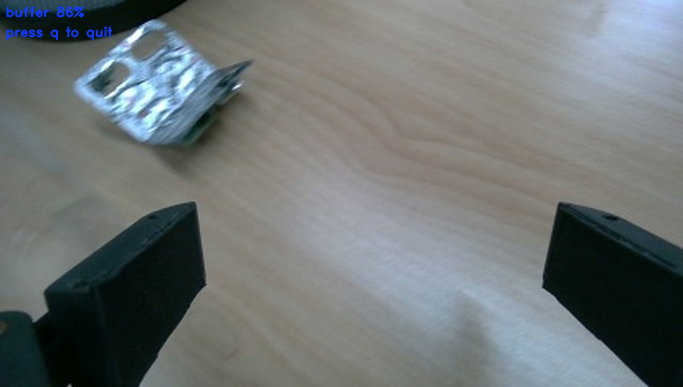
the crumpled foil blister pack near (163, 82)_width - 6.1 cm
